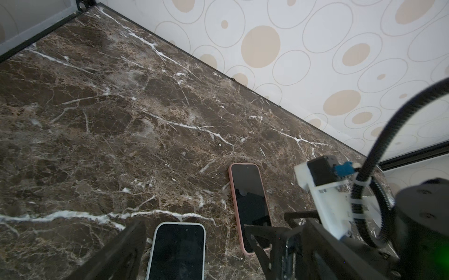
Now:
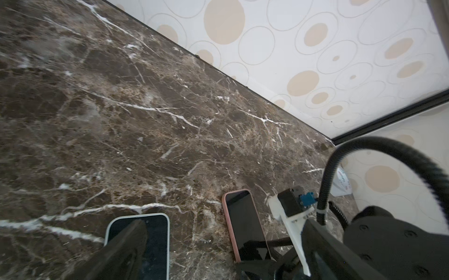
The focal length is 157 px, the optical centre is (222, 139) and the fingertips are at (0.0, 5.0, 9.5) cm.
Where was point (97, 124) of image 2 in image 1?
[152, 140]
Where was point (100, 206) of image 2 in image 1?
[150, 210]
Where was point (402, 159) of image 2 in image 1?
out of view
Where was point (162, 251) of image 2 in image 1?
[199, 260]
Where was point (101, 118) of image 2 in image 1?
[154, 135]
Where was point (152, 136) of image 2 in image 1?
[193, 152]
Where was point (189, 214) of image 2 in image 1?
[222, 228]
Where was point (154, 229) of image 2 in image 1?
[192, 238]
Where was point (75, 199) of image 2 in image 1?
[132, 201]
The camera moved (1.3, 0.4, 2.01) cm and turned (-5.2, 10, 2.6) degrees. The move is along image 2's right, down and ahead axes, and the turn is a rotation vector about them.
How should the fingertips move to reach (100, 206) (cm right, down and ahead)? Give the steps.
Match in image 1: (150, 210)
Lens distortion: small
With the camera's turn undone = (150, 210) rotated by (5.2, -10, -2.6) degrees = (121, 203)
Parallax in x = 121 - 100 = 21 px
Pixels from centre = 121 - 222 = -101 px
Depth = (focal length * move right - pixels from centre * move ahead) / parallax = (157 * 1.3 - (-101) * 2.01) / 21 = (204.1 - (-203.01)) / 21 = 407.11 / 21 = 19.4 cm
Right of the camera ≈ -15.1 cm
Down from the camera ≈ 7.7 cm
From the fingertips = (right, down, depth) - fingertips = (-15.1, 7.7, 19.4) - (0.0, 5.0, 9.5) = (-15.1, 2.7, 9.9) cm
Between the fingers? no
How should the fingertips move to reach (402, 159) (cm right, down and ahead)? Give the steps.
Match in image 1: out of view, so can't triangulate
Estimated depth ≈ 9.5 cm
Right of the camera = (x - centre x) * depth / focal length = (402 - 222) * 9.5 / 157 = 10.9 cm
Down from the camera = (y - centre y) * depth / focal length = (159 - 139) * 9.5 / 157 = 1.2 cm
From the fingertips = (right, down, depth) - fingertips = (10.9, 1.2, 9.5) - (0.0, 5.0, 9.5) = (10.9, -3.8, 0.0) cm
Between the fingers? no
